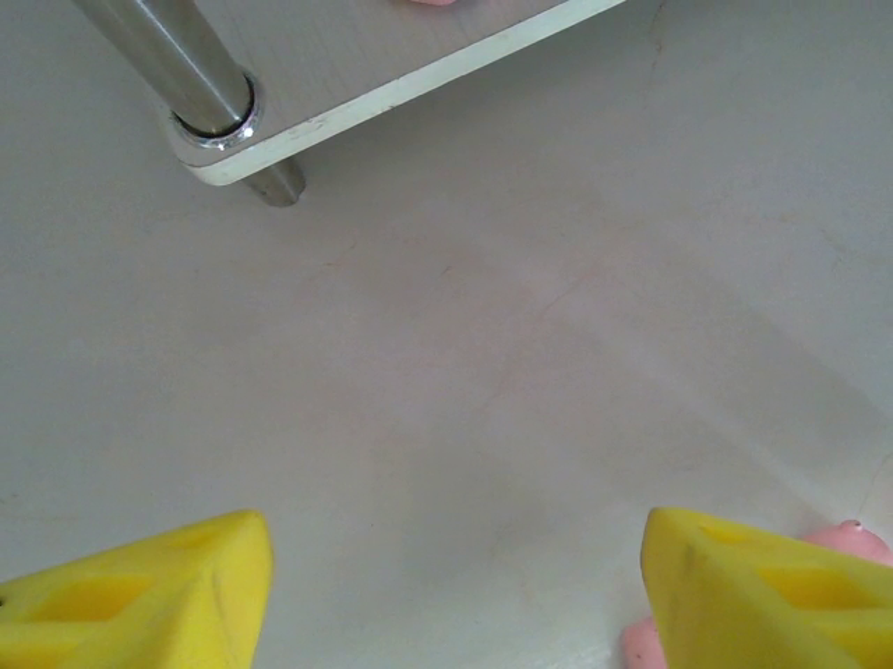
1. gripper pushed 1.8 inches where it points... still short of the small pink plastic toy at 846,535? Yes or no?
Yes.
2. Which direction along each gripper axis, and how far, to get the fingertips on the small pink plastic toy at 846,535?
6.0 inches right, 3.5 inches down and 3.4 inches forward.
